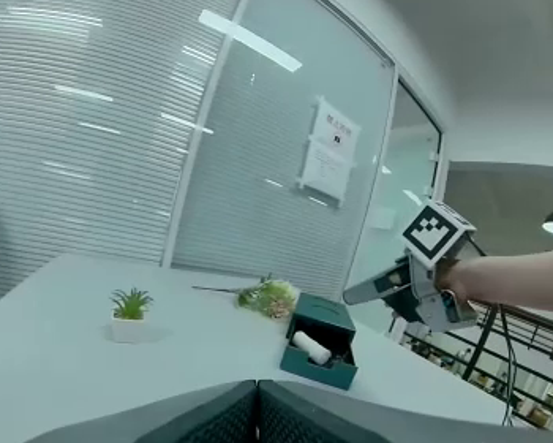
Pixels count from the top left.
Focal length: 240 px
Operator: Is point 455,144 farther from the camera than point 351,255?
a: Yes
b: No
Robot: a
